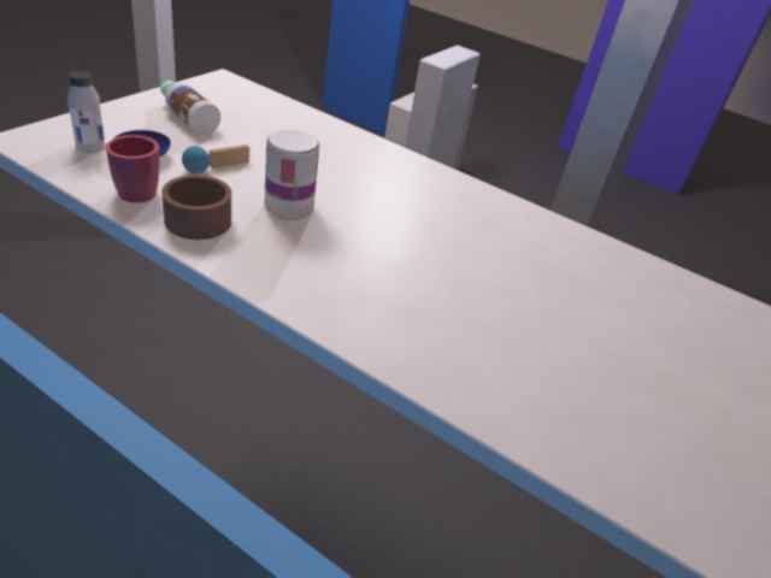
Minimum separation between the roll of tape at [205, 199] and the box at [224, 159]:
10.6 centimeters
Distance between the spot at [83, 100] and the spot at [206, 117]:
19.7 centimeters
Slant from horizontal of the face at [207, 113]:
90°
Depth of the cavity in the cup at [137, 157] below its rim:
6.6 centimeters
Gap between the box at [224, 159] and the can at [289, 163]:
10.9 centimeters
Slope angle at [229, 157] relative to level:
90°
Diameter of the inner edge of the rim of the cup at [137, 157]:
5.8 centimeters
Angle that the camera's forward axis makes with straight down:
52°
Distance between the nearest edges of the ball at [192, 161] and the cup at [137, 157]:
5.2 centimeters
